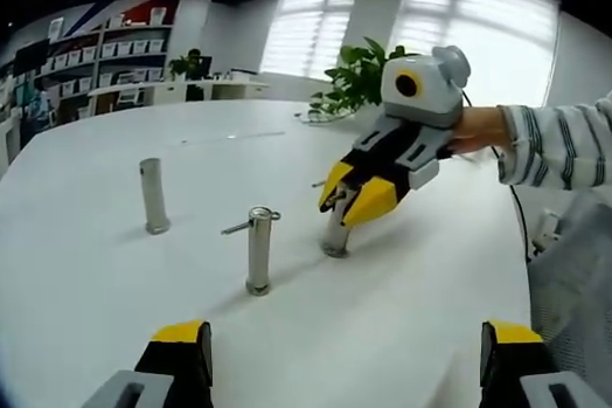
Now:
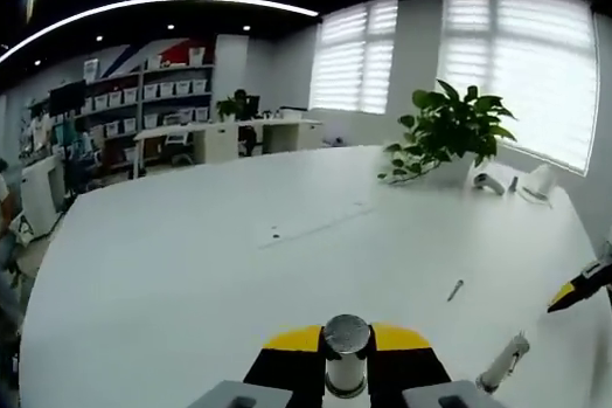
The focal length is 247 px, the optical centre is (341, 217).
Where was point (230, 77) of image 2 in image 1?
[187, 38]
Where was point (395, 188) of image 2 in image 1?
[307, 125]
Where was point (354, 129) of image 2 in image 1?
[300, 93]
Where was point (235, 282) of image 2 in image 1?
hidden
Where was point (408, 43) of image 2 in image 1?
[364, 17]
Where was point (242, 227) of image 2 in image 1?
[160, 139]
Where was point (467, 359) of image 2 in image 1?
[313, 222]
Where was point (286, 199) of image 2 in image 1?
[204, 124]
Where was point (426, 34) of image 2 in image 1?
[384, 9]
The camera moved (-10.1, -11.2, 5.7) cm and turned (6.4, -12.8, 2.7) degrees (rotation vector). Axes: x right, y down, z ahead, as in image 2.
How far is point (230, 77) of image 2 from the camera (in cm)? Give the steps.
Same point in image 1: (187, 38)
Lens distortion: too large to triangulate
Estimated depth ≈ 410.5 cm
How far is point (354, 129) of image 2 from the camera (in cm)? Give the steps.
Same point in image 1: (300, 93)
Lens distortion: too large to triangulate
Estimated depth ≈ 331.5 cm
